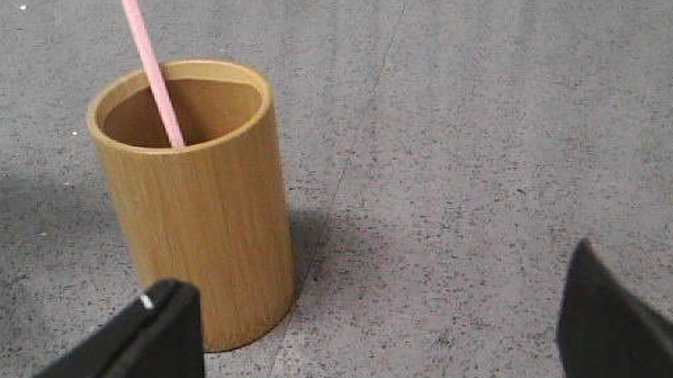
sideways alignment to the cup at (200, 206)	Left 0.08 metres.
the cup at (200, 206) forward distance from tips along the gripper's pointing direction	0.16 metres.
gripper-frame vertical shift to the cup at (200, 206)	Down 0.05 metres.
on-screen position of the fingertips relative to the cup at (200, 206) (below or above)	Below.
